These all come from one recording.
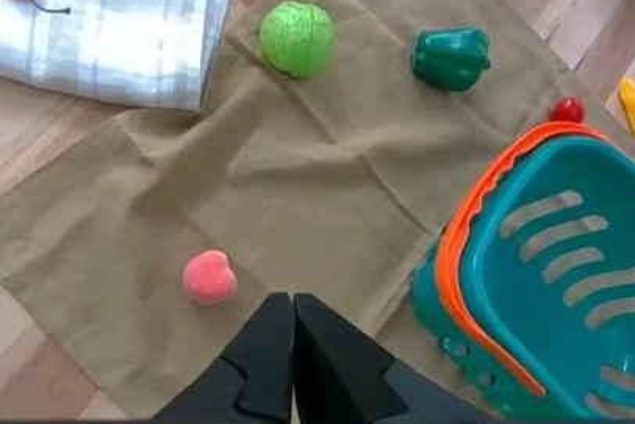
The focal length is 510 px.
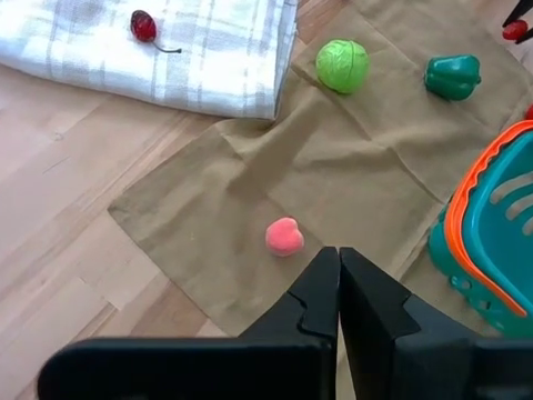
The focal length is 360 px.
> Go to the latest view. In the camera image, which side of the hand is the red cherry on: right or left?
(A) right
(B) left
B
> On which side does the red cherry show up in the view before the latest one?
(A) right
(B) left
A
